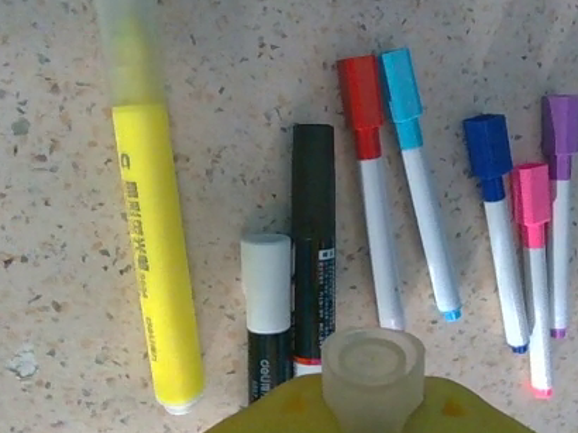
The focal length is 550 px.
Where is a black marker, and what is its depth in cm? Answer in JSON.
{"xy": [312, 229], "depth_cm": 18.3}
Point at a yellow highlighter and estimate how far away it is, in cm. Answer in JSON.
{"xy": [148, 200], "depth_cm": 16.1}
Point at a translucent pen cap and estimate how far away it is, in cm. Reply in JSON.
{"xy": [372, 370], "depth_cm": 8.7}
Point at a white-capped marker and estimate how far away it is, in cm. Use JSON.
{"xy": [267, 285], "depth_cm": 18.0}
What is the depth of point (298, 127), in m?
0.18
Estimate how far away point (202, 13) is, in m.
0.17
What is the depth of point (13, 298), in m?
0.16
